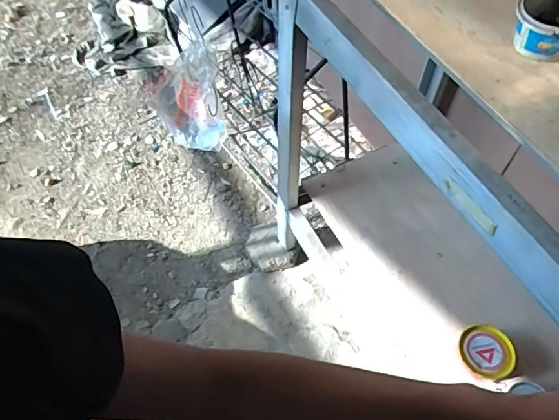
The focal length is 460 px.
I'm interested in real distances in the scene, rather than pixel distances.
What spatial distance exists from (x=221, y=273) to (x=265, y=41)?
4.220 feet

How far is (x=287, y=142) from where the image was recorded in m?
1.373

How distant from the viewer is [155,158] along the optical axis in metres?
2.165

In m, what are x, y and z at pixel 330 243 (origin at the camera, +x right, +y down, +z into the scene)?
(0.204, 0.132, 1.830)

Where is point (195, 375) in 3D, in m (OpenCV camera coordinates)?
(-0.070, 0.138, 0.387)

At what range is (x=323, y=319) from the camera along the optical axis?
1603 mm

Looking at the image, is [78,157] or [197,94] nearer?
[197,94]

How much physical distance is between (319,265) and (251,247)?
0.278 m

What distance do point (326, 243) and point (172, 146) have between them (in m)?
0.877

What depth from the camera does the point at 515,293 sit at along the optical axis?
1.275 m

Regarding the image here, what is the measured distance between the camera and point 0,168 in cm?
210.1

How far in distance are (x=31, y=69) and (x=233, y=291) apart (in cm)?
177.9

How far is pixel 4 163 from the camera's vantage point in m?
2.111

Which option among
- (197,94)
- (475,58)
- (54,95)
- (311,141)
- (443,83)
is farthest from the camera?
(54,95)

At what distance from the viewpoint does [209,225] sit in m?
1.936

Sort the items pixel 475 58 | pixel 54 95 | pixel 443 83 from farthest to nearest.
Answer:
1. pixel 54 95
2. pixel 443 83
3. pixel 475 58

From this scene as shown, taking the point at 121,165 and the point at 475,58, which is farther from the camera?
the point at 121,165

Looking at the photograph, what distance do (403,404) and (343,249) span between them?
130.7cm

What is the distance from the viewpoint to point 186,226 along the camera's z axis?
1944 millimetres

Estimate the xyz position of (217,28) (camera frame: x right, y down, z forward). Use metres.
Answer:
(-0.320, -0.941, 2.395)

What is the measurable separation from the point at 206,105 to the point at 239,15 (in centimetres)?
103.7

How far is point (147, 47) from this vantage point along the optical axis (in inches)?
101.94

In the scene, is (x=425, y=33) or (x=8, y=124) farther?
(x=8, y=124)
